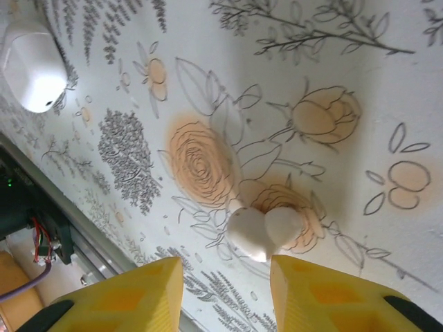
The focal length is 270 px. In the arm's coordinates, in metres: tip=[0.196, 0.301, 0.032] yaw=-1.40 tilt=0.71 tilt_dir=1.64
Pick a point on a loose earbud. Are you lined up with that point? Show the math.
Loose earbud: at (264, 231)
Where the gripper would land if lowered straight down: (243, 254)
Error right in the picture ≈ 0.007 m
Error up in the picture ≈ 0.011 m
Picture right, in the arm's axes = (cos(yaw), sin(yaw)) = (cos(-1.40), sin(-1.40)) = (0.170, -0.985)
Picture up, in the arm's axes = (-sin(yaw), cos(yaw)) = (0.985, 0.170)
Move = error right · picture right + error up · picture up = 0.007 · (0.170, -0.985) + 0.011 · (0.985, 0.170) = (0.012, -0.005) m
New position = tip + move = (0.196, 0.301) + (0.012, -0.005) = (0.208, 0.296) m
Length of the move = √(0.012² + (-0.005)²) = 0.013 m
Lined up (within 0.02 m)? 0.013 < 0.02, so yes
